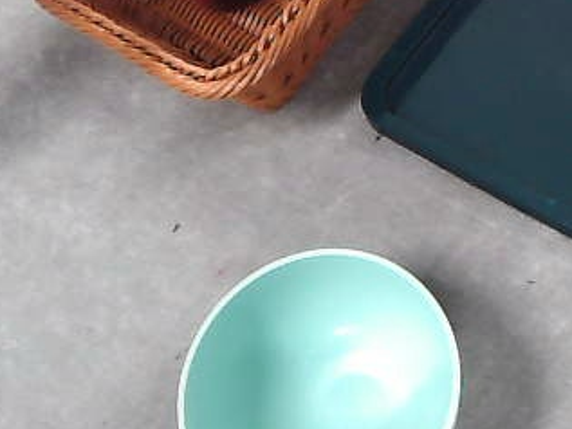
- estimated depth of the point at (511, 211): 0.388 m
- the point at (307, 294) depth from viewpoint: 0.362 m
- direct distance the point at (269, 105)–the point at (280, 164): 0.036 m
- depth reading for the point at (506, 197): 0.388 m
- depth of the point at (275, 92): 0.455 m
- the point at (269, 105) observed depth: 0.466 m
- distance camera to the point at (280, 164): 0.455 m
